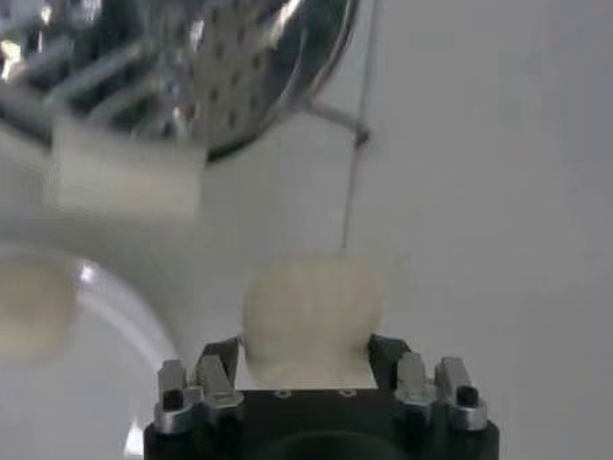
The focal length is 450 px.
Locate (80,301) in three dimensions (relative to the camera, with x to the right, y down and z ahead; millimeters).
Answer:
(-204, 65, 390)

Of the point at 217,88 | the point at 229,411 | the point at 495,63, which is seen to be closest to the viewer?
the point at 229,411

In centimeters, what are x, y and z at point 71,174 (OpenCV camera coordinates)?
(-12.7, -3.0, 23.5)

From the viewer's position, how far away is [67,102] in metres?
0.284

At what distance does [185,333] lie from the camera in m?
0.450

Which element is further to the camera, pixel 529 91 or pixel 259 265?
pixel 529 91

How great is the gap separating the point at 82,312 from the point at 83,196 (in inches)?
7.79

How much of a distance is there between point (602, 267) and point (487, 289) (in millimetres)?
291

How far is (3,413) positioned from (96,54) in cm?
30.3

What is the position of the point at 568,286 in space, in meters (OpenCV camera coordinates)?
(0.441, 0.096, 0.767)

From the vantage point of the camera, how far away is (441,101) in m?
0.672

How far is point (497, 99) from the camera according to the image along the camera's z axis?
735mm

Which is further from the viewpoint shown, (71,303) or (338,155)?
(338,155)

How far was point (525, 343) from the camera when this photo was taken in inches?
27.76

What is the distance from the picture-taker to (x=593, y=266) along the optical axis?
80.0 cm

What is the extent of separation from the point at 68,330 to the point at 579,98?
0.903 metres

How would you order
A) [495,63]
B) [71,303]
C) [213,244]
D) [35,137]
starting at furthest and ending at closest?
[495,63] → [213,244] → [71,303] → [35,137]

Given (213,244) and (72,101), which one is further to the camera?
(213,244)

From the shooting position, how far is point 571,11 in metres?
0.860

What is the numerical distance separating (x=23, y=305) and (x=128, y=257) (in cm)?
9.9

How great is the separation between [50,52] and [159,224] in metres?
0.199

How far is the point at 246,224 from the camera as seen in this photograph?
0.497 m

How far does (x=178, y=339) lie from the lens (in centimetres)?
44.5
